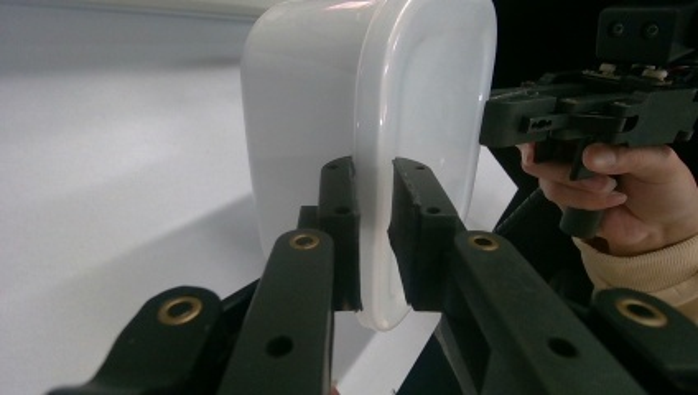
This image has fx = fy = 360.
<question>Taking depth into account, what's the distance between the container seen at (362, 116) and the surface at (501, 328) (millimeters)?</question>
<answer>73</answer>
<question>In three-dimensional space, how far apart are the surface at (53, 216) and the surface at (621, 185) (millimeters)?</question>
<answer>311</answer>
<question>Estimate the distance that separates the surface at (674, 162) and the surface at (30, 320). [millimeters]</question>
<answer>325</answer>
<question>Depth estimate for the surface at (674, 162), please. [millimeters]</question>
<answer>207</answer>
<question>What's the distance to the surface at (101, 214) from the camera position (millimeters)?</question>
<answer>165</answer>
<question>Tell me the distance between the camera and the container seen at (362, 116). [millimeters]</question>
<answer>108</answer>
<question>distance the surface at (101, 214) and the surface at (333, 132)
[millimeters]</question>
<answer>121</answer>
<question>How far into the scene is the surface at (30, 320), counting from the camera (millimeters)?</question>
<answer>132</answer>
